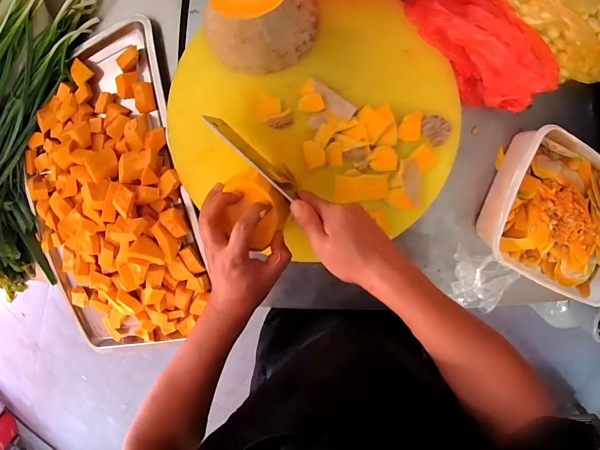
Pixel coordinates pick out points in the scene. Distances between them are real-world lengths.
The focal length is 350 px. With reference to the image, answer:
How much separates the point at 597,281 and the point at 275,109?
63.5cm

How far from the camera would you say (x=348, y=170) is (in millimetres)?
469

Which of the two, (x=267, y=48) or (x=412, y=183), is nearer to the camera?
(x=267, y=48)

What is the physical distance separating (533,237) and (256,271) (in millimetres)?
374

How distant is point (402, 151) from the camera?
45.5 cm

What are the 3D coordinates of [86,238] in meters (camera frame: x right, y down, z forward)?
(-0.372, 0.023, 0.524)

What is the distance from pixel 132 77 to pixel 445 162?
19.91 inches

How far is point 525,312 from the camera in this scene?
51.37 inches

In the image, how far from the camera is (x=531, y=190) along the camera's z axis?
0.411m

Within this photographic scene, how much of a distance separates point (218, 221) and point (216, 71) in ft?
0.705

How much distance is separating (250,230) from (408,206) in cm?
23.7

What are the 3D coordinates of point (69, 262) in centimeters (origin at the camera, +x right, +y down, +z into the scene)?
(-47.3, 7.5, 59.7)

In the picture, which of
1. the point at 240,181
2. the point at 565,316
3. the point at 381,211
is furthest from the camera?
the point at 565,316

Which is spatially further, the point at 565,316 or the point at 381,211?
the point at 565,316

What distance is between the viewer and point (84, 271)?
1.825 ft

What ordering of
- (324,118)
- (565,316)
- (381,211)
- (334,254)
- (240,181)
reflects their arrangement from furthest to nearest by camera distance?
(565,316) > (381,211) > (324,118) > (240,181) > (334,254)

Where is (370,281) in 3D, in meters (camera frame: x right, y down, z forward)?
(0.070, 0.057, 0.347)

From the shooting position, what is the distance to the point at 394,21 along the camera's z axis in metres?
0.408

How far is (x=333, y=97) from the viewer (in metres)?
0.438

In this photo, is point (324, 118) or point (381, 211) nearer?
point (324, 118)

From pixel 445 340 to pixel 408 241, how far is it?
25.8 centimetres

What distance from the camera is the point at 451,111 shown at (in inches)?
17.04

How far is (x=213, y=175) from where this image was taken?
48.1 cm
